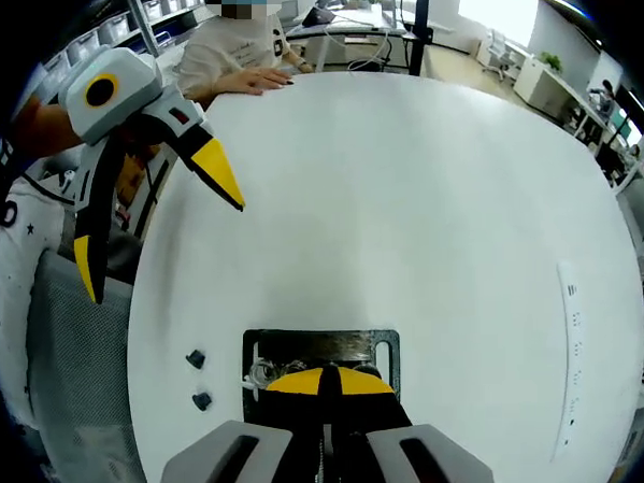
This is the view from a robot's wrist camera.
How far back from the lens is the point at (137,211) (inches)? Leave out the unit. 46.3
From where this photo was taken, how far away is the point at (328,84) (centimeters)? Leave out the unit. 38.4
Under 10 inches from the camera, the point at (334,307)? yes
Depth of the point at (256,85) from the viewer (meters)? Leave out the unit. 0.395
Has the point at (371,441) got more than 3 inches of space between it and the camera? no
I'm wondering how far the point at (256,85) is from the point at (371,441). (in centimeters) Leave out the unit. 55.1
